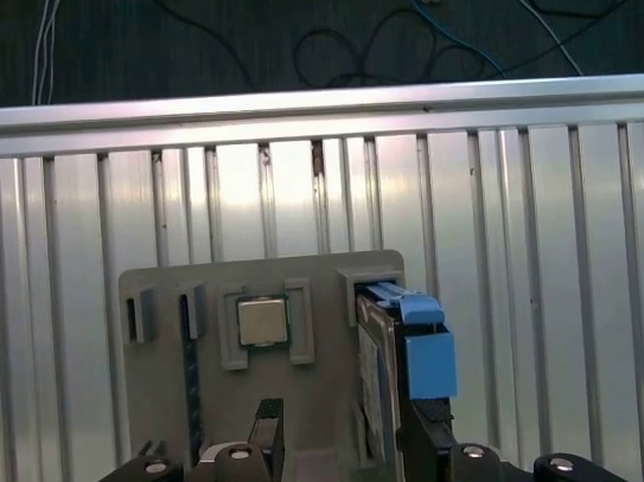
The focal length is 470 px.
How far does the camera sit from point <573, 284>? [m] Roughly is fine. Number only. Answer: 0.36
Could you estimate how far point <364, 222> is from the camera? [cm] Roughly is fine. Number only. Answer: 35
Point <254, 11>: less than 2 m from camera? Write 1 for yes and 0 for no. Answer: 1
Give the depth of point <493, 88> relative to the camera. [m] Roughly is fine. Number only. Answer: 0.36
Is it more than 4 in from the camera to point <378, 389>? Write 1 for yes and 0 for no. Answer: 1
